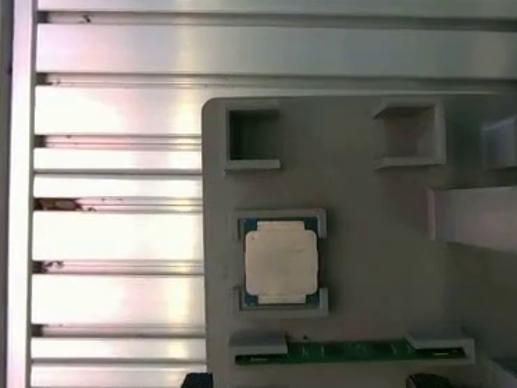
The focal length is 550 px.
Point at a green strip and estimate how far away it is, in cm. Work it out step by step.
Pixel: (357, 351)
Edges: (240, 354), (461, 349)
Size in pixels = √((461 - 240)² + (354 - 349)²) = 221 px
Physical size ≈ 13.1 cm
Depth = focal length × physical size / size in pixels = 550 × 13.1 / 221 = 32.6 cm
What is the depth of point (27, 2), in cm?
34.7
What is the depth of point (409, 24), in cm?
35.5
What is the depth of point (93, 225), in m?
0.347
